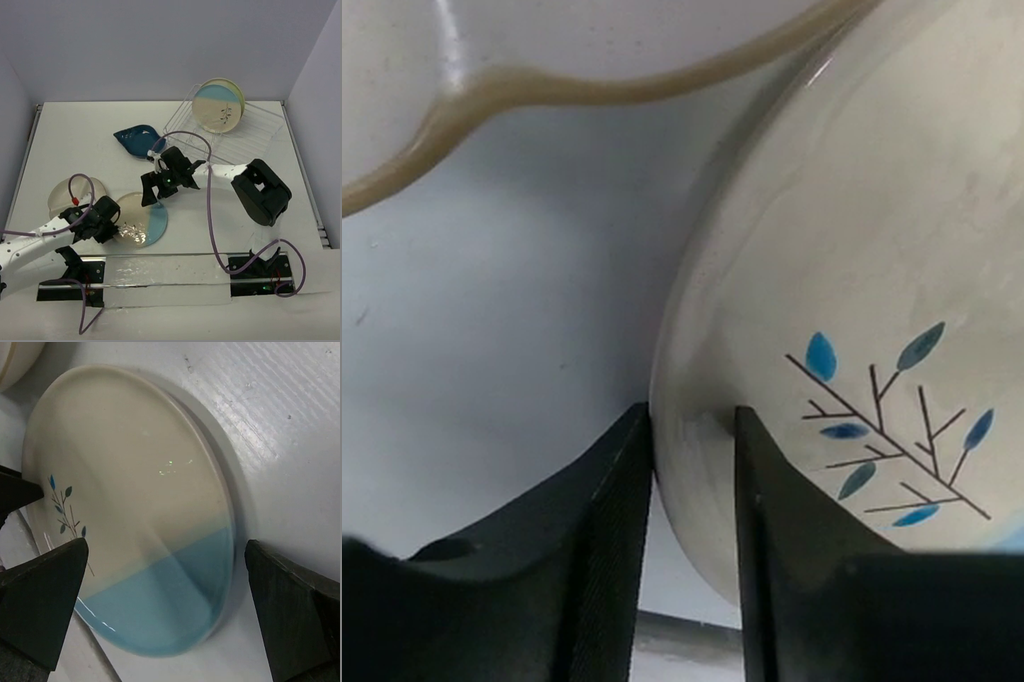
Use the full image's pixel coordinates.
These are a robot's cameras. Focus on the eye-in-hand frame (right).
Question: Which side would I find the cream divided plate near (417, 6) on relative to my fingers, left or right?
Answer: left

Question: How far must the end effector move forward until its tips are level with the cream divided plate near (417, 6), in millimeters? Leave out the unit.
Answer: 14

